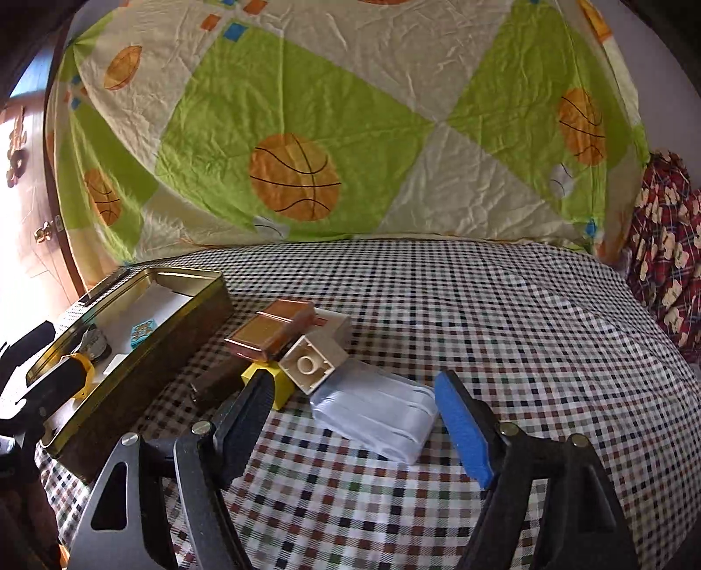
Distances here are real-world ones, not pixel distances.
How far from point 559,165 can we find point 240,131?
1.829ft

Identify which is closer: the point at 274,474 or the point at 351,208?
the point at 274,474

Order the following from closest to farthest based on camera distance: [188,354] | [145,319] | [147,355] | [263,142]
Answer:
[147,355] → [188,354] → [145,319] → [263,142]

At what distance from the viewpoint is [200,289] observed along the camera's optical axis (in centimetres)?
32.2

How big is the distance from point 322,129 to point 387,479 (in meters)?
0.44

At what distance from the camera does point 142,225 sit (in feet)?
1.49

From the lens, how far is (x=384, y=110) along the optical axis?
33.1 centimetres

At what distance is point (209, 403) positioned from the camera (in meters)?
0.18

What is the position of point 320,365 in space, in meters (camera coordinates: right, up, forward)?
(-0.023, -0.044, 0.182)

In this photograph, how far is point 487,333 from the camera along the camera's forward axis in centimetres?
24.3

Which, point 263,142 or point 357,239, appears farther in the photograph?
point 357,239

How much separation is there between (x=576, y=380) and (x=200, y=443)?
274mm

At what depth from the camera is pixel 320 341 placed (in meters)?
0.19

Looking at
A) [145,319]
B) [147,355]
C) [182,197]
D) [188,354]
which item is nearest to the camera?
[147,355]

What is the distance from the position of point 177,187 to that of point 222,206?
117 millimetres

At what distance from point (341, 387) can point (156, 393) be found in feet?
0.59

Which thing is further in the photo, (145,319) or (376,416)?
(145,319)

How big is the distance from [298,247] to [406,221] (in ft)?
0.65

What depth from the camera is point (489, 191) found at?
382 mm

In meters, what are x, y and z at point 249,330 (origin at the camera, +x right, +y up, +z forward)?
(-0.082, -0.023, 0.202)

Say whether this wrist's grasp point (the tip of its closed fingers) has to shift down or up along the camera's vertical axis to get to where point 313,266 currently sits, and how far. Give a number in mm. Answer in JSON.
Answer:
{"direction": "up", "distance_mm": 90}

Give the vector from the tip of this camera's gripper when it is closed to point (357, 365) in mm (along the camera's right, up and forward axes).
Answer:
(2, -10, 66)

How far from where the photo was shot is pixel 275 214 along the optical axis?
1.439ft

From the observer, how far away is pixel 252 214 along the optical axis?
0.45 metres

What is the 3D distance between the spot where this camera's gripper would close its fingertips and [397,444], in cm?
5.3

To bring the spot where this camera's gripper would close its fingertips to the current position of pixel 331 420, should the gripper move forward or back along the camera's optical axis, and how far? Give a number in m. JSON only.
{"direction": "forward", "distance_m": 0.030}

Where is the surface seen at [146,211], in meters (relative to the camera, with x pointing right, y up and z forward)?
(-0.457, 0.198, 0.441)
